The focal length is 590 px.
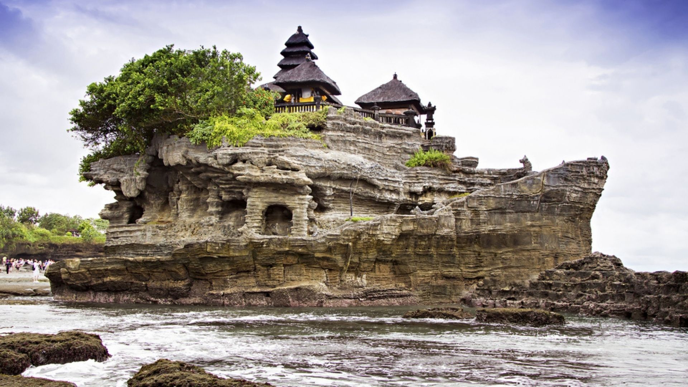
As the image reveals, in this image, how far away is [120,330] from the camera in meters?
15.0

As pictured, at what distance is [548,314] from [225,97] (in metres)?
18.5

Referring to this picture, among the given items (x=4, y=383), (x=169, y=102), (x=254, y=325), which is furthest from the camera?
(x=169, y=102)

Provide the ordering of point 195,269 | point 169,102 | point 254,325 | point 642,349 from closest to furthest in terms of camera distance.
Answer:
1. point 642,349
2. point 254,325
3. point 195,269
4. point 169,102

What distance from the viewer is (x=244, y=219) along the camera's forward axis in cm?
2741

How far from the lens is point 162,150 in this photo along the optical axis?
28.9m

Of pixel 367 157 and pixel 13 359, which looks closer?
pixel 13 359

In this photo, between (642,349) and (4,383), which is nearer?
(4,383)

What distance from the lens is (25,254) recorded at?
2104 inches

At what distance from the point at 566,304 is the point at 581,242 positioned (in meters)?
4.94

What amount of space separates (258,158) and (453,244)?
905 cm

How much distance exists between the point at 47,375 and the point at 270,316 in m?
9.74

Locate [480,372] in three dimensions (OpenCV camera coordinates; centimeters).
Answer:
(228, 298, 988)

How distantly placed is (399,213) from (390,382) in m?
20.7

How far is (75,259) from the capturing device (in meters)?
24.7

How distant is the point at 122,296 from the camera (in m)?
24.3

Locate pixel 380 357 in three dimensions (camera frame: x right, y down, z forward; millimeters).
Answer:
(681, 3093, 11195)

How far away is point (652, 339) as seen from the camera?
14664mm

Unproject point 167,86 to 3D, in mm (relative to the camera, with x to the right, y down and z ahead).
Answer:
(-8358, -5059, 28094)

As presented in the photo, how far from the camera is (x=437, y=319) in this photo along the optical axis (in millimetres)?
17938

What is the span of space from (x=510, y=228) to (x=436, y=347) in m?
12.8

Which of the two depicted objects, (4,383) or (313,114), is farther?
(313,114)

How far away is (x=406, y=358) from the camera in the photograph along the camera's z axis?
11.1 meters
